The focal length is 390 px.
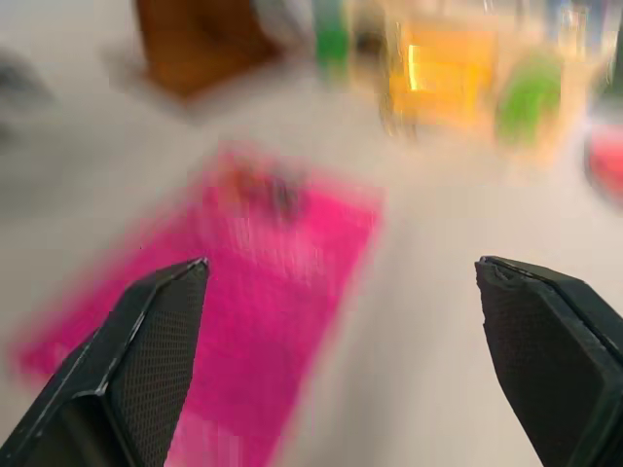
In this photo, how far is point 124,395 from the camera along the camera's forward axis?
0.060m

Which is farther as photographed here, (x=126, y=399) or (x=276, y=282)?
(x=276, y=282)

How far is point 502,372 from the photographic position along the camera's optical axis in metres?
0.086

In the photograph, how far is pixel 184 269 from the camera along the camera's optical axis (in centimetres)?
9.0

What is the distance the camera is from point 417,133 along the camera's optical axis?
0.446m

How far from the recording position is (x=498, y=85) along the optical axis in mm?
399

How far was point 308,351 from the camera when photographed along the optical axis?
0.230 metres

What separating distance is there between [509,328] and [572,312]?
18 mm

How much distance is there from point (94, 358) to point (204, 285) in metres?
0.041

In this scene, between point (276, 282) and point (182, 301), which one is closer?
point (182, 301)

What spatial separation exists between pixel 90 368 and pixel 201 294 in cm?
3.9

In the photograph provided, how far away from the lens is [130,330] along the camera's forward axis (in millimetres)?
65

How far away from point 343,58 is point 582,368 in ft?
1.552

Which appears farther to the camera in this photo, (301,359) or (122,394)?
(301,359)

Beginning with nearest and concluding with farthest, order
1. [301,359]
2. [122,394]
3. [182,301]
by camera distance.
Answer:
1. [122,394]
2. [182,301]
3. [301,359]

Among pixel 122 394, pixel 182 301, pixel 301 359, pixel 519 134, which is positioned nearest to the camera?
pixel 122 394

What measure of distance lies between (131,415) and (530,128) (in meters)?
0.475

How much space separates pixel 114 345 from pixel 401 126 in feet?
1.454

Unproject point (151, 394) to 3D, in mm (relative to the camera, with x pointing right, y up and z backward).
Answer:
(-27, -29, -68)

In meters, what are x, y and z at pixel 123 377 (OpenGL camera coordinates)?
(-0.029, -0.023, -0.060)

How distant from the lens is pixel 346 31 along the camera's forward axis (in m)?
0.446

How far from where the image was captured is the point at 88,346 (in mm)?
64

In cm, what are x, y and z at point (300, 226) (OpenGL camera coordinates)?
(-0.5, 0.5, -30.4)
